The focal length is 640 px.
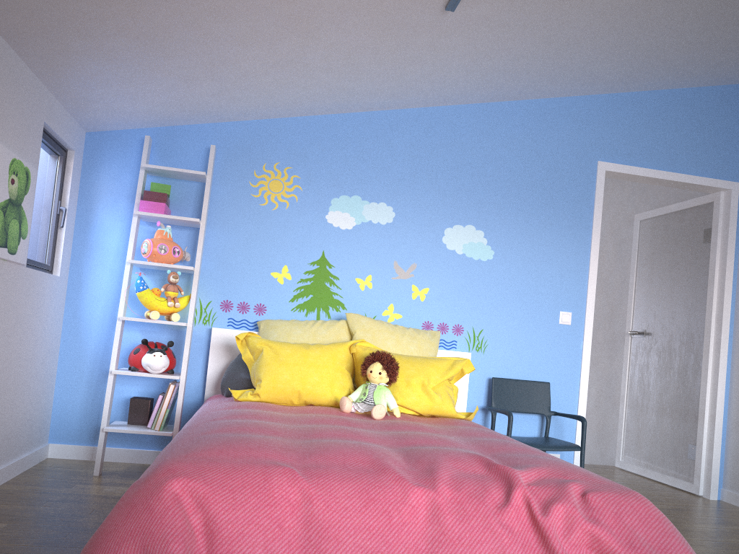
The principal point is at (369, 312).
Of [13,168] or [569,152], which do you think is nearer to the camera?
[13,168]

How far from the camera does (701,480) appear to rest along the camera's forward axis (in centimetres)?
427

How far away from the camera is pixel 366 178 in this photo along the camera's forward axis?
12.8 feet

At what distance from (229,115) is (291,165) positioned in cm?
45

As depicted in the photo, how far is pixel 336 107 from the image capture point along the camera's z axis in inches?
149

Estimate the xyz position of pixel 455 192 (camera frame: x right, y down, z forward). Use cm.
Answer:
(53, -75, 399)

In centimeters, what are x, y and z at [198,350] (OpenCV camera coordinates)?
(-99, 23, 371)

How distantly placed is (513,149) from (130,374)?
8.70 feet

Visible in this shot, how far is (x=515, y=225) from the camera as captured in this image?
405 cm

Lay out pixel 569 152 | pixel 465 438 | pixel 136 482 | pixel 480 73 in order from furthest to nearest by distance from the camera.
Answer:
pixel 569 152 → pixel 480 73 → pixel 465 438 → pixel 136 482

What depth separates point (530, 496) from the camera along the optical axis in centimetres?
180

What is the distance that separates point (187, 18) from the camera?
8.24ft

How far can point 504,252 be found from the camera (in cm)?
403

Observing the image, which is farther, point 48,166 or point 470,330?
point 470,330

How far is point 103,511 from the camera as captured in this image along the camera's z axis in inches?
105

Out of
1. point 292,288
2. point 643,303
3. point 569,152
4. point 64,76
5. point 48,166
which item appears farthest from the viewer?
point 643,303

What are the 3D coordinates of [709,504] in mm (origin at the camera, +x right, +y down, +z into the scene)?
(2150, 1217, 4038)

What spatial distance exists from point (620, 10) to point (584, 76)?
846mm

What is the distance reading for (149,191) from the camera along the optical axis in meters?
3.48

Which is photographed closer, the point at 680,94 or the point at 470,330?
the point at 470,330

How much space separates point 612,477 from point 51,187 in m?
4.15

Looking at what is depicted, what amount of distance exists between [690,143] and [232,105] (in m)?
3.00

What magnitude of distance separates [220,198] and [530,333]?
2081 millimetres
